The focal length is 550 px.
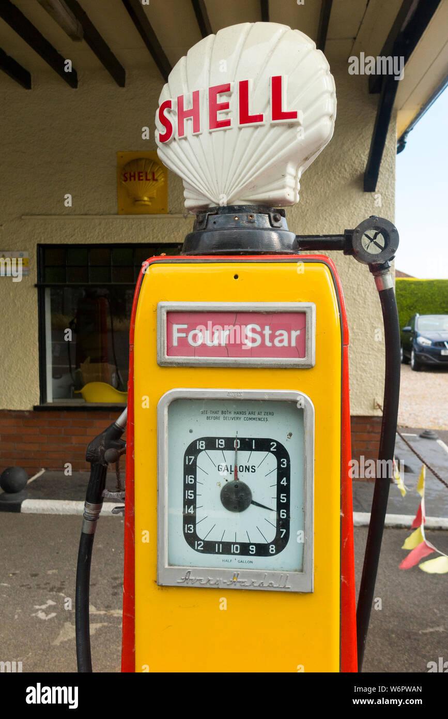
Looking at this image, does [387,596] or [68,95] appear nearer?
[387,596]

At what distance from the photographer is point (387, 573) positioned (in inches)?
149

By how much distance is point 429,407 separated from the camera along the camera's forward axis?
11.0 m

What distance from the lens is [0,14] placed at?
13.6 feet

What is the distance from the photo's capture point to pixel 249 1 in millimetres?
4223

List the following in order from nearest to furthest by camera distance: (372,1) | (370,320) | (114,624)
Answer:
1. (114,624)
2. (372,1)
3. (370,320)

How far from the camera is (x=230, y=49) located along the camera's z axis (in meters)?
1.36

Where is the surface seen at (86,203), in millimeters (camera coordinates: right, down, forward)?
(-1331, -1508, 5340)

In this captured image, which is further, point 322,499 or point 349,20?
point 349,20

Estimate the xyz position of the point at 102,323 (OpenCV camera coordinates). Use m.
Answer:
(-1.28, -0.38, 5.78)

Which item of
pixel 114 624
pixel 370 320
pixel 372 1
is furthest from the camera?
pixel 370 320

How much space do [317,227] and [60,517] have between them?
3462 mm

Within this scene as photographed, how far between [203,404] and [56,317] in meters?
4.76

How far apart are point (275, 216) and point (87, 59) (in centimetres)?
456

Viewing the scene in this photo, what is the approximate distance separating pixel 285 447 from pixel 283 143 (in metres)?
0.74

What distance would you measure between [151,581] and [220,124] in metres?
1.11

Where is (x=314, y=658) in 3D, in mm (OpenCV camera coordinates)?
(209, 687, 1267)

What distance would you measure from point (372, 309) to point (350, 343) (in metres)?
0.40

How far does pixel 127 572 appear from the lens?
4.49 ft

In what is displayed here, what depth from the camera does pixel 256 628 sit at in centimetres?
127

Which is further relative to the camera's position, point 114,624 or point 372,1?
point 372,1

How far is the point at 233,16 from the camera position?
175 inches

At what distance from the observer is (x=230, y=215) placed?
1.40 meters
